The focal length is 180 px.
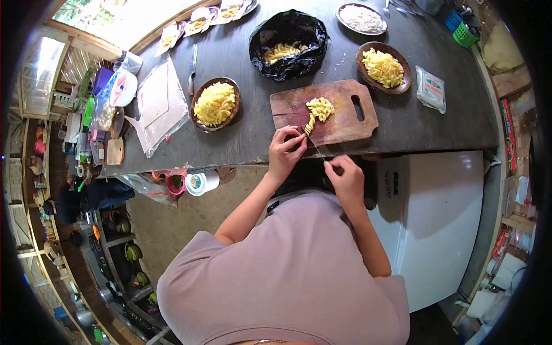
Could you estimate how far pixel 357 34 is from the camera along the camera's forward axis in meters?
0.433

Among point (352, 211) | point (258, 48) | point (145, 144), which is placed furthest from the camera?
point (145, 144)

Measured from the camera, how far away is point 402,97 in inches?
16.28

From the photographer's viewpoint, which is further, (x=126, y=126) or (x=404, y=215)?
(x=126, y=126)

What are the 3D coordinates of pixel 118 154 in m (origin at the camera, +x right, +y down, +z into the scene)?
(-0.886, -0.066, 0.714)

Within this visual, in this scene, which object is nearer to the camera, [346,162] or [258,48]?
[346,162]

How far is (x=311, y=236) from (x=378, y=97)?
43.5cm

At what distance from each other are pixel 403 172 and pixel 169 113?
3.162 ft

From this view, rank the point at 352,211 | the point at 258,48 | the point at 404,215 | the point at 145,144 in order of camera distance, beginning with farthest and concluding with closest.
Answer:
the point at 145,144
the point at 404,215
the point at 258,48
the point at 352,211

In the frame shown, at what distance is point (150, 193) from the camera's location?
1.270 metres

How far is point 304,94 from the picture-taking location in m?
0.476

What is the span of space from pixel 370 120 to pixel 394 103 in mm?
118

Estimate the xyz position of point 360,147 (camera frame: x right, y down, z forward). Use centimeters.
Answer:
(24.7, -5.5, 46.3)

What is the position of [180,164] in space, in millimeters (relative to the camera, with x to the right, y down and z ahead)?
(-351, -8, 599)

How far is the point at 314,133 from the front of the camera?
47.2cm

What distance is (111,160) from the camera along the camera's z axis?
725mm

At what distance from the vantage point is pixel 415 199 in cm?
47.4

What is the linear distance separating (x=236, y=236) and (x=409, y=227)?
0.612 metres

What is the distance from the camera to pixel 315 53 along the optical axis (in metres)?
0.439

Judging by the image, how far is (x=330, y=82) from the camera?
0.456m

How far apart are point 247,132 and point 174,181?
52.64 inches

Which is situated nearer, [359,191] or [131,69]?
[359,191]

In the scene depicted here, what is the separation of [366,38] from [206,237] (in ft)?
2.497
